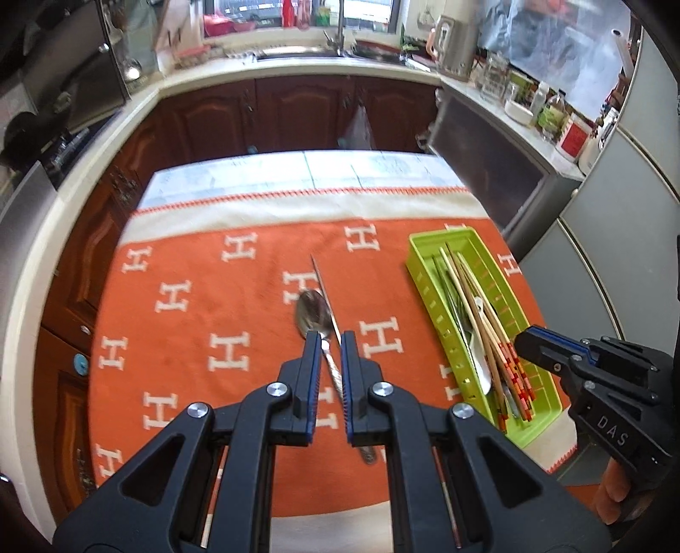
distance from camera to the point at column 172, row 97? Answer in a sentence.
The point at column 172, row 97 is at a depth of 635 mm.
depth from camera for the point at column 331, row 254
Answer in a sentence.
From the viewpoint of this photo, the point at column 331, row 254 is 356 mm away.
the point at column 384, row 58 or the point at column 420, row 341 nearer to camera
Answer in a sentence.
Between the point at column 384, row 58 and the point at column 420, row 341, the lens is nearest to the point at column 420, row 341.
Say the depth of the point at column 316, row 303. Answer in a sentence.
The point at column 316, row 303 lies at roughly 289 mm from the camera.
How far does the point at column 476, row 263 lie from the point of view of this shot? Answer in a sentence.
From the lens, the point at column 476, row 263 is about 351 mm away.
